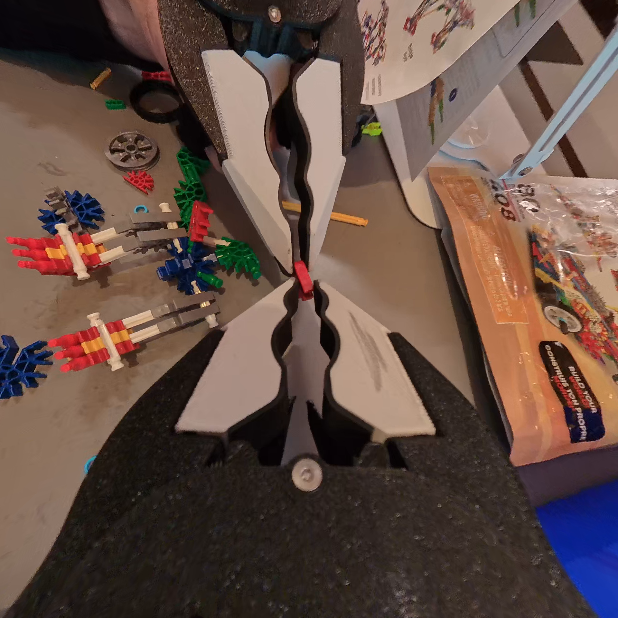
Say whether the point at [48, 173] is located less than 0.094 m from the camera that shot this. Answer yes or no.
No
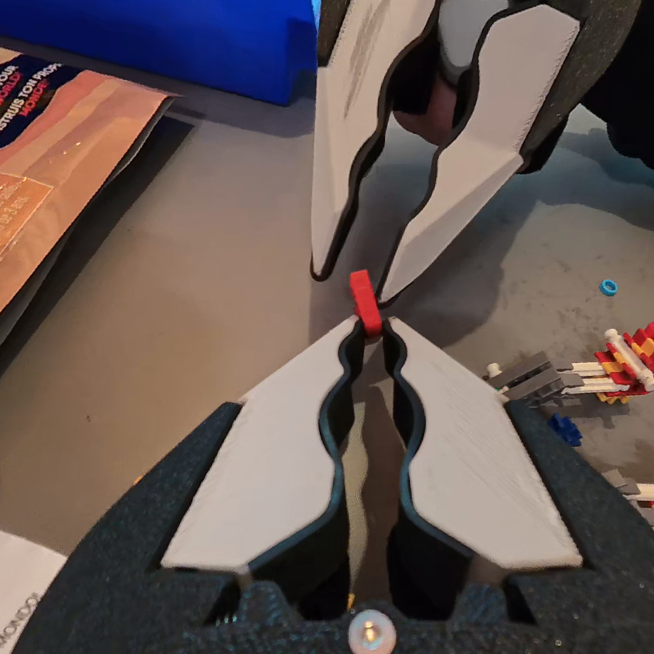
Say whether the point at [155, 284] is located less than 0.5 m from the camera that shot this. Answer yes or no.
Yes
